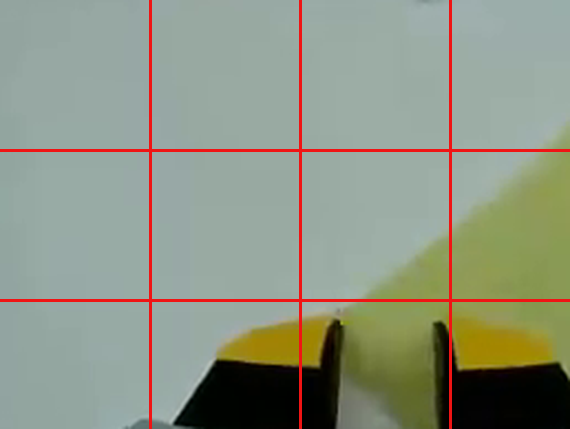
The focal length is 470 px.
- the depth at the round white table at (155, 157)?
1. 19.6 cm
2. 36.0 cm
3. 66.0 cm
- 1
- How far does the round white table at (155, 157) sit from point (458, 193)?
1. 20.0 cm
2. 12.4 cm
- 2
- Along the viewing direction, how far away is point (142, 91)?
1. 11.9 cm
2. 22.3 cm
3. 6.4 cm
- 2
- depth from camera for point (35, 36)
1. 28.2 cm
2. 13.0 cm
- 1
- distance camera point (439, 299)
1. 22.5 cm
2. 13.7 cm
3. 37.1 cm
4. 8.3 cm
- 2
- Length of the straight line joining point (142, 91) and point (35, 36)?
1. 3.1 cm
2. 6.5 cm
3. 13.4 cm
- 3
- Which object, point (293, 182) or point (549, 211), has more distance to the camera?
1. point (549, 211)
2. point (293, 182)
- 2
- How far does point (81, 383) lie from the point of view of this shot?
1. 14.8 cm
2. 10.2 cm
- 1
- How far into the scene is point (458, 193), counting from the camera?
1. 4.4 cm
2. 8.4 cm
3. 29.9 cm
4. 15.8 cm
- 4
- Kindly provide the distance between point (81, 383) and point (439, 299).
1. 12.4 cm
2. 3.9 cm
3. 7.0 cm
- 1
